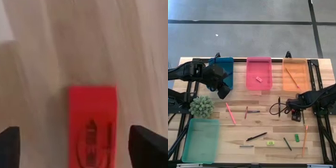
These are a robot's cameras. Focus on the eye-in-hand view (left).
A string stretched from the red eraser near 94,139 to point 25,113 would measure 3.2 centimeters.
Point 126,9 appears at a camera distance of 11.7 centimeters.
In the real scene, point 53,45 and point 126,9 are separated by 3.3 centimeters, point to point.
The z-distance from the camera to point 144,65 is 12.3 centimeters.
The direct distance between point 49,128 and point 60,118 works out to 0.7 centimeters.
